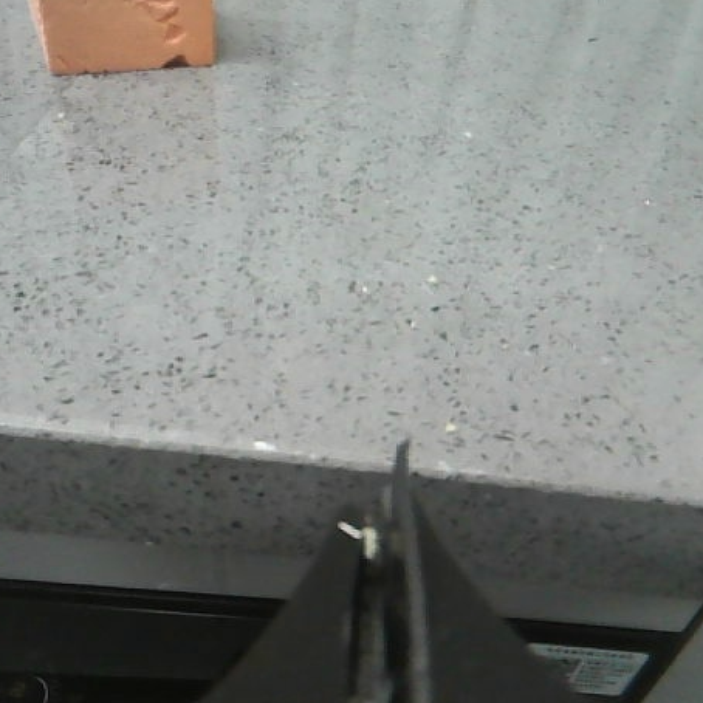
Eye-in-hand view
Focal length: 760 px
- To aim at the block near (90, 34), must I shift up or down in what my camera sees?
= up
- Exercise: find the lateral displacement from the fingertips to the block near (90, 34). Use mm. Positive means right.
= -106
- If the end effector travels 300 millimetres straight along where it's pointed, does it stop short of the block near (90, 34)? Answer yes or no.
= no
